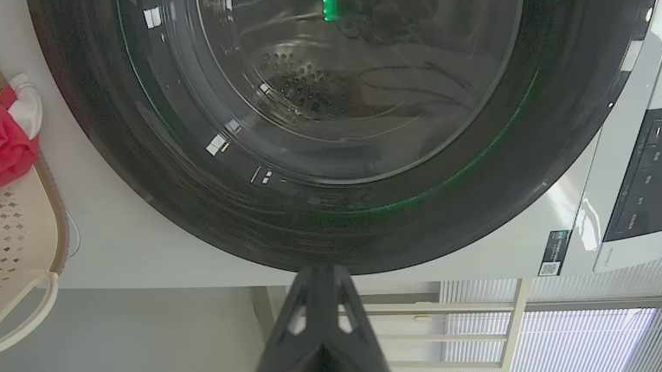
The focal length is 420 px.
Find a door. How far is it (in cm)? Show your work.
Location: (573, 105)
Edges: (60, 90), (619, 90)
Apparent span = 619 - 60 = 559 px
Actual span: about 46.2 cm
Depth = focal length * actual span / apparent span = 420 * 46.2 / 559 = 34.7 cm
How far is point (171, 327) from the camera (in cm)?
100.8
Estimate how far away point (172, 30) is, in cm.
38.2
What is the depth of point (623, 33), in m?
0.296
